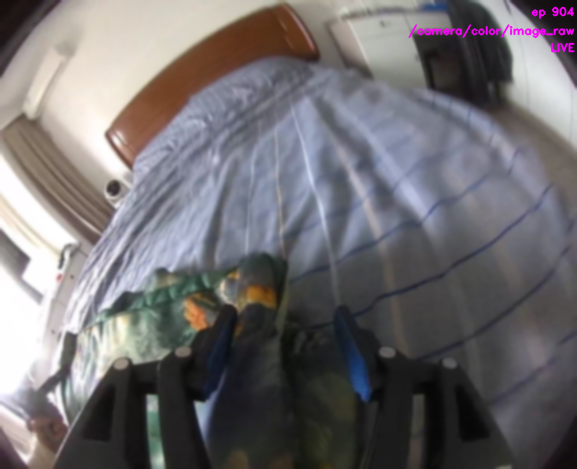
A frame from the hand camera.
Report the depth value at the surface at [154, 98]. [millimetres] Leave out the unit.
1194

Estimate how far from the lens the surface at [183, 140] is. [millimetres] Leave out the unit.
1109

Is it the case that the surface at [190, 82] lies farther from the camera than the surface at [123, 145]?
no

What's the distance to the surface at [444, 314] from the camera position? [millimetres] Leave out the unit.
121

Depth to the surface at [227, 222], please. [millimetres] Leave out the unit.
314

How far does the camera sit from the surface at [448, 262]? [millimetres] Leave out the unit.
138

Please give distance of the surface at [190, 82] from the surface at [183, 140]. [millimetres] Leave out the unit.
563

